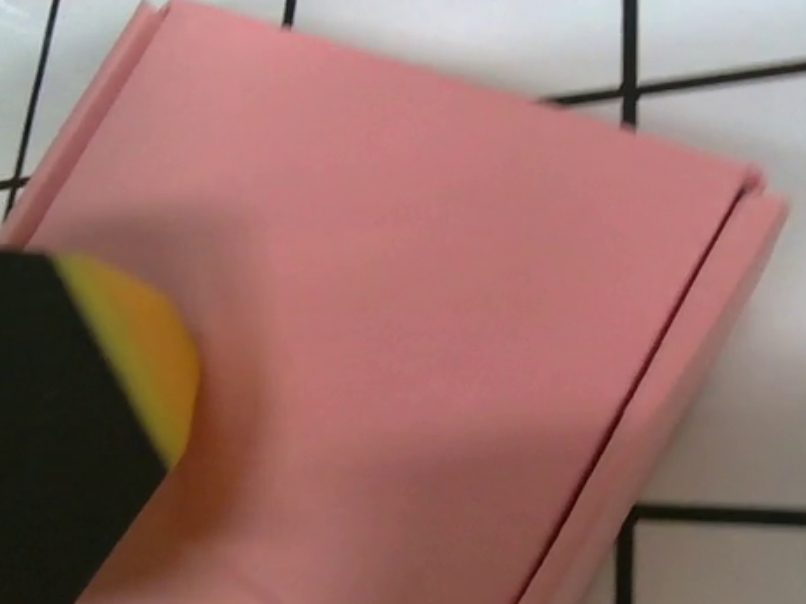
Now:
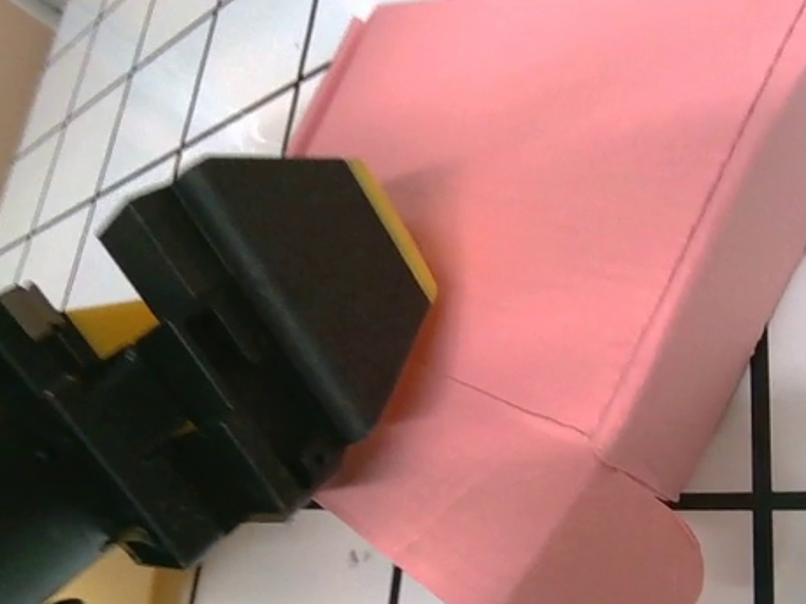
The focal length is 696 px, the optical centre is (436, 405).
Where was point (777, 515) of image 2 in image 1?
[639, 526]
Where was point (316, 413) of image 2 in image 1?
moved
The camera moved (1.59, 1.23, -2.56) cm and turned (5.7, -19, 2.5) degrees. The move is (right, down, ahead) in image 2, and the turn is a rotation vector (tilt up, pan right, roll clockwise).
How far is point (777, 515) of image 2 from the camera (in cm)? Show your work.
Same point in image 1: (639, 526)
Lens distortion: small
Corrected for the turn = (639, 526) rotated by (-5.7, 19, -2.5) degrees = (946, 612)
Disparity in x = 946 - 777 = 169 px
Pixels from centre = 946 - 436 = 510 px
Depth = (focal length × move right - pixels from centre × move ahead) / disparity = (696 × 1.59 - 510 × (-2.56)) / 169 = (1106.64 - (-1305.6)) / 169 = 2412.24 / 169 = 14.3 cm
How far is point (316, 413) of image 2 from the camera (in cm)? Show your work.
Same point in image 1: it moved, so can't triangulate
Estimated depth ≈ 13.8 cm
